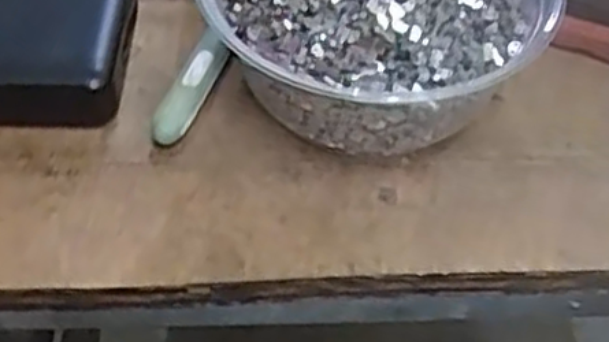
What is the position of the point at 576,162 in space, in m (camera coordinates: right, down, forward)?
(0.107, -0.004, 0.364)

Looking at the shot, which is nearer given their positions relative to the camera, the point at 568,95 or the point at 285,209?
the point at 285,209

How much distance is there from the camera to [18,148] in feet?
1.196

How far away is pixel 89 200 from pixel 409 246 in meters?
0.119

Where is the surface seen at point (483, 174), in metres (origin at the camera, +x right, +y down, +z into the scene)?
(0.069, 0.001, 0.361)

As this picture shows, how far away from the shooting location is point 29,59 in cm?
36.5

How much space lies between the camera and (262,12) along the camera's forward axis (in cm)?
33.6

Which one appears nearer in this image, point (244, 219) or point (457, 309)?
point (244, 219)

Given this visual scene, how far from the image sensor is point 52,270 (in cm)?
32.5

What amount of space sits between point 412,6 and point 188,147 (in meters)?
0.103

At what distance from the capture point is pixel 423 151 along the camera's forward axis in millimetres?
362

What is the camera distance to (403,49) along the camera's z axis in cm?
33.0

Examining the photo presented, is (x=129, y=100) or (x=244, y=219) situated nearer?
(x=244, y=219)

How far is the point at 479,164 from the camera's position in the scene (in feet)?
1.190

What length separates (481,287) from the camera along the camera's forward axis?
1.104 feet

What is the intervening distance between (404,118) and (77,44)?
137 mm

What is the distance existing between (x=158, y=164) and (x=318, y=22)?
85mm

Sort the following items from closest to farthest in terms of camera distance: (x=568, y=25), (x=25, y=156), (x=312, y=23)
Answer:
(x=312, y=23) < (x=25, y=156) < (x=568, y=25)

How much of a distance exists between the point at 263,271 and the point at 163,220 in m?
0.043

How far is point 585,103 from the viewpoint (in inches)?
15.32

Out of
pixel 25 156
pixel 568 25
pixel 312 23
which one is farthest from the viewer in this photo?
pixel 568 25

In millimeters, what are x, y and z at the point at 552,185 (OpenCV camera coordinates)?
(95, 5, 358)

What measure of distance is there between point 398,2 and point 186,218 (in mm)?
110
